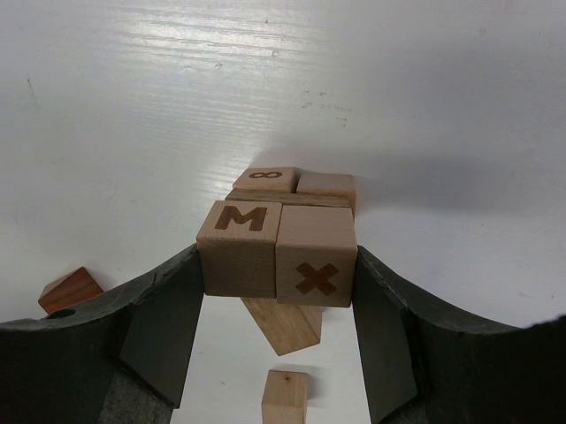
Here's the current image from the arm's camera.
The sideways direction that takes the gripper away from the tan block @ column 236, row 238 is right.
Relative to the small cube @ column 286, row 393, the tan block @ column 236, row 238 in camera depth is closer.
